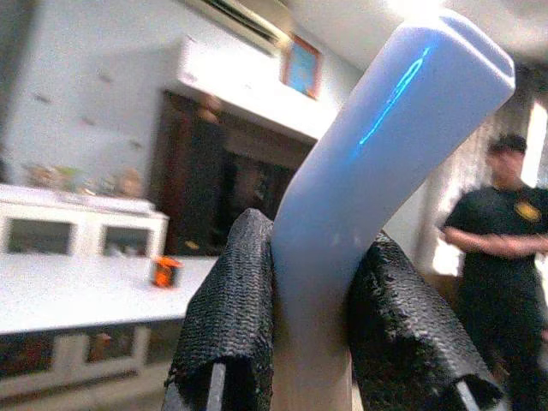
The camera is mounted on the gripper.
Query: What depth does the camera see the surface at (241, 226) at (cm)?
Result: Seen from the camera, the surface at (241, 226) lies at a depth of 8.3 cm.
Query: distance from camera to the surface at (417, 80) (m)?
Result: Measured from the camera, the surface at (417, 80) is 0.064 m away.
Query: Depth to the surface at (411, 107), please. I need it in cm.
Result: The surface at (411, 107) is at a depth of 6.5 cm.
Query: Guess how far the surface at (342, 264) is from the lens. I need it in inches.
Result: The surface at (342, 264) appears at a camera distance of 2.8 in.
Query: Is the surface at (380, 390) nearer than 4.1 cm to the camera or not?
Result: Nope.
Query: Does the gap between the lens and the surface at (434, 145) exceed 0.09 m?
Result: Nope.
